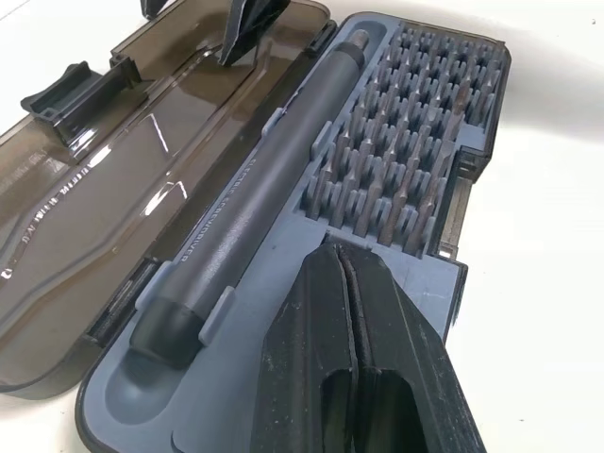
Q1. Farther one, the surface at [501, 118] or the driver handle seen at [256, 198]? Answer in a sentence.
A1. As for the surface at [501, 118] and the driver handle seen at [256, 198], the farther away is the surface at [501, 118].

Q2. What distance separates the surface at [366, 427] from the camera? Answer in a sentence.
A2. The estimated depth of the surface at [366, 427] from the camera is 6.2 centimetres.

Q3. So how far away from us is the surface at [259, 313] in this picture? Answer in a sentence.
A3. The surface at [259, 313] appears at a camera distance of 11.1 centimetres.

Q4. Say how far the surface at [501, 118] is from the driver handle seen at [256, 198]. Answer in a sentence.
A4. The straight-line distance between the surface at [501, 118] and the driver handle seen at [256, 198] is 12.1 centimetres.

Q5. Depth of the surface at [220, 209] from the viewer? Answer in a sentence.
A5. From the viewpoint of this photo, the surface at [220, 209] is 12.8 centimetres away.

